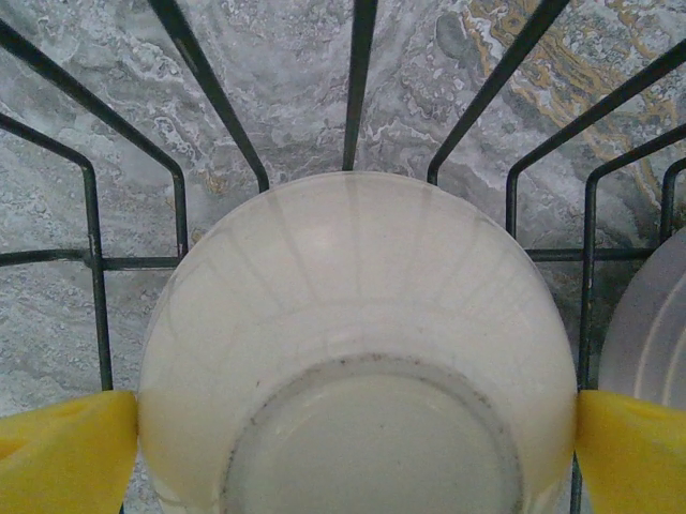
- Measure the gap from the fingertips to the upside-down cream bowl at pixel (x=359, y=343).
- 31 millimeters
